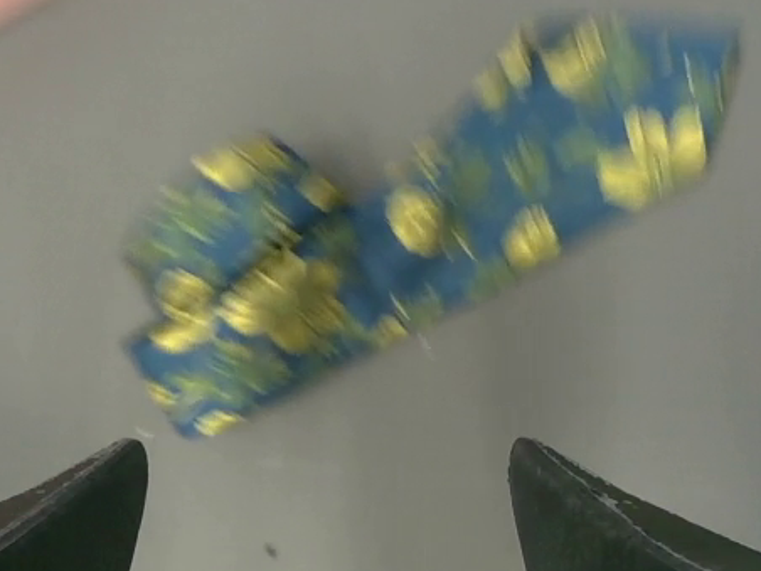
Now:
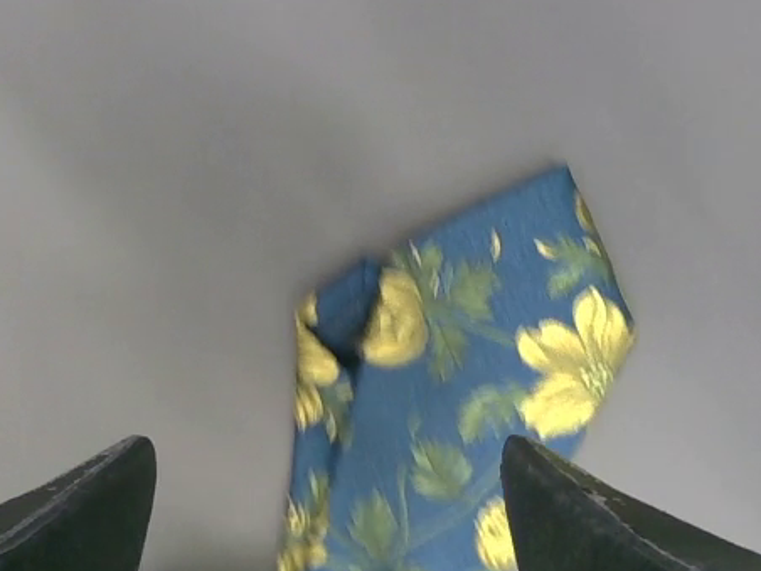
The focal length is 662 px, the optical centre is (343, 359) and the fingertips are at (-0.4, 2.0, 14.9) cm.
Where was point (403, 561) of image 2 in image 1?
[463, 216]
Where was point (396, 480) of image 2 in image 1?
[499, 153]
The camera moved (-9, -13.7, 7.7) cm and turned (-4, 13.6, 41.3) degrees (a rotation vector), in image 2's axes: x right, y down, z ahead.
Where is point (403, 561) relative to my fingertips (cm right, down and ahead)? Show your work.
In image 1: (463, 216)
Lens distortion: small
Without the rotation = (463, 216) rotated by (4, -13.6, -41.3) degrees = (175, 180)
Parallax in y = 180 - 561 = -381 px
Pixels from centre = 180 - 359 = -179 px
Depth = (focal length · move down - pixels from centre · move ahead) / parallax = (662 · (-13.7) - (-179) · 7.7) / (-381) = (-9069.4 - (-1378.3)) / (-381) = -7691.1 / (-381) = 20.2 cm
Right of the camera = (x - centre x) · depth / focal length = (403 - 343) · 20.2 / 662 = 1.8 cm
Down from the camera = (y - centre y) · depth / focal length = (561 - 359) · 20.2 / 662 = 6.2 cm
Offset = (right, down, depth) - fingertips = (1.8, 6.2, 20.2) - (-0.4, 2.0, 14.9) = (2.2, 4.2, 5.3) cm
Would closing now pinch that exact spot? no
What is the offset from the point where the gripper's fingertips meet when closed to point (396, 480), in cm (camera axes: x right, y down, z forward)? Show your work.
In image 1: (499, 153)
Lens distortion: small
Without the rotation = (499, 153) rotated by (4, -13.6, -41.3) degrees = (160, 106)
Parallax in y = 106 - 480 = -374 px
Pixels from centre = 106 - 359 = -253 px
Depth = (focal length · move down - pixels from centre · move ahead) / parallax = (662 · (-13.7) - (-253) · 7.7) / (-374) = (-9069.4 - (-1948.1)) / (-374) = -7121.3 / (-374) = 19.0 cm
Right of the camera = (x - centre x) · depth / focal length = (396 - 343) · 19.0 / 662 = 1.5 cm
Down from the camera = (y - centre y) · depth / focal length = (480 - 359) · 19.0 / 662 = 3.5 cm
Offset = (right, down, depth) - fingertips = (1.5, 3.5, 19.0) - (-0.4, 2.0, 14.9) = (1.9, 1.5, 4.1) cm
Would closing now pinch that exact spot? no
